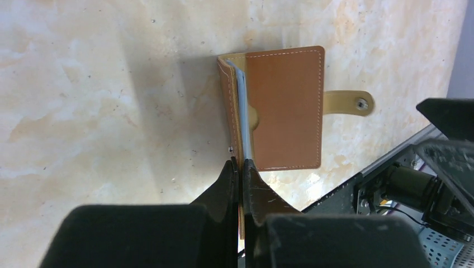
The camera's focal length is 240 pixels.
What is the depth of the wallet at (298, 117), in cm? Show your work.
Actual size: about 10.2 cm
Edge pixels: (292, 48), (303, 168)
Size in the image = sqrt((303 - 292)^2 + (168 - 48)^2) = 121 px
Depth = focal length * actual size / size in the image = 240 * 10.2 / 121 = 20.2 cm
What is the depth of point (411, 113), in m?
0.432
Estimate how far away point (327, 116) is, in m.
0.285
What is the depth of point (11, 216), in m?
0.135
